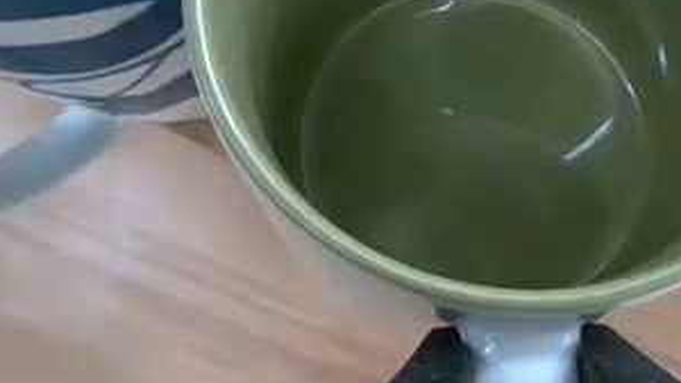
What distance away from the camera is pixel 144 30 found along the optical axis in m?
0.13

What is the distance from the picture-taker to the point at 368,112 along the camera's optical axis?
162 millimetres

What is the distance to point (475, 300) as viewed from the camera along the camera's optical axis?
86 millimetres

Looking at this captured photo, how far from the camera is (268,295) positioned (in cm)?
24.4

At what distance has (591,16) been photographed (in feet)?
0.48

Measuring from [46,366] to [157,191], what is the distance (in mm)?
67

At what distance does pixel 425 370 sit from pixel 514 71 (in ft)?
0.29

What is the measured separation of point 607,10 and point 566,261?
5.1cm

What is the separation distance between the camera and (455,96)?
159 millimetres

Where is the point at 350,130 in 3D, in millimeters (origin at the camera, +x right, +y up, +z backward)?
(3, 13, -162)

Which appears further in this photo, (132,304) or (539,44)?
(132,304)

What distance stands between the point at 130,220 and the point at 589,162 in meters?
0.16

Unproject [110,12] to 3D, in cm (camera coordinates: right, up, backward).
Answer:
(-3.5, 2.8, -12.2)

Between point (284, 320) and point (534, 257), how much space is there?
113 millimetres

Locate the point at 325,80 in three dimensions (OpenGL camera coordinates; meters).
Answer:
(-0.002, 0.023, -0.161)

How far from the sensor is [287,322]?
24.2 centimetres

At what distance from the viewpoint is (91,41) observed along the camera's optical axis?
129 millimetres

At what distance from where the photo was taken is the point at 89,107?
176mm

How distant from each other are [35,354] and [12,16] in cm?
16.7
